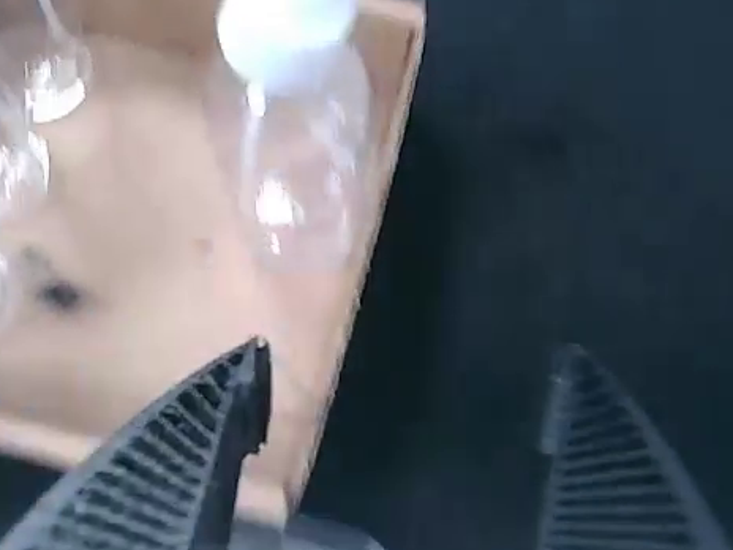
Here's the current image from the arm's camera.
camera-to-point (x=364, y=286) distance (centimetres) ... 23.5
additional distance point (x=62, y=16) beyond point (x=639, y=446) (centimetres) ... 14.5
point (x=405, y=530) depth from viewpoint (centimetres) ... 21.7
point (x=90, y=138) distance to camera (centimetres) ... 24.0
